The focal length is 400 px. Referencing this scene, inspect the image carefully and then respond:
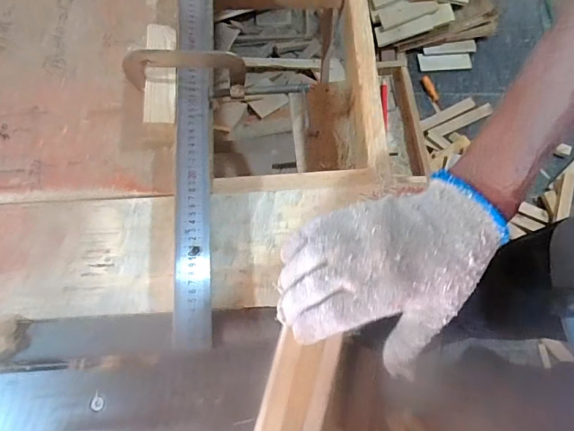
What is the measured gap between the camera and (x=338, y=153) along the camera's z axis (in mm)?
688

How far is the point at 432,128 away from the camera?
1.382 meters

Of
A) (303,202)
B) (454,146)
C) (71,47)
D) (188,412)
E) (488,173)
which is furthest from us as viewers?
(454,146)

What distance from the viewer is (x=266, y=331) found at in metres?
0.475

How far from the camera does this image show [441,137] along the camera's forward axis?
136.6 centimetres

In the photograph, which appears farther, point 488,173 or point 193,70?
point 193,70

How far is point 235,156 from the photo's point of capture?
1277 millimetres

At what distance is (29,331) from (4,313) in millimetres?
38

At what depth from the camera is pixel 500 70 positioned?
147.5 centimetres

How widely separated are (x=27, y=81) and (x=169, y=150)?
0.241m

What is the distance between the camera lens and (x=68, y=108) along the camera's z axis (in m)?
0.572

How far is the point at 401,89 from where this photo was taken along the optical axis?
740 mm

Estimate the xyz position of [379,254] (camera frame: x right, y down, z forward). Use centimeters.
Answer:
(6.5, 2.8, 28.4)

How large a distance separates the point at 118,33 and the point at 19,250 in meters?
0.353

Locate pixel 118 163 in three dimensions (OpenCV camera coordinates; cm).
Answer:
(-22.8, -7.1, 54.5)

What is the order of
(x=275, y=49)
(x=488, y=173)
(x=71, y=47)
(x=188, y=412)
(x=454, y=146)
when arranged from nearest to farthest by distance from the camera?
(x=488, y=173), (x=188, y=412), (x=71, y=47), (x=454, y=146), (x=275, y=49)

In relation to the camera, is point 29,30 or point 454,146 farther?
point 454,146

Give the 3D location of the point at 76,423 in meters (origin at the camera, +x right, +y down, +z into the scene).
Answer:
(-0.229, 0.227, 0.440)

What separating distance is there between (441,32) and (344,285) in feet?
4.762

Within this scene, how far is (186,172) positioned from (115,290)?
166 millimetres

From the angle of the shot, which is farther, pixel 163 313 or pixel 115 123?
pixel 115 123

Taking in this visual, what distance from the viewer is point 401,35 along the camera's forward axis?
1.460 meters

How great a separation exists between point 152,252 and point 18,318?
0.555 ft
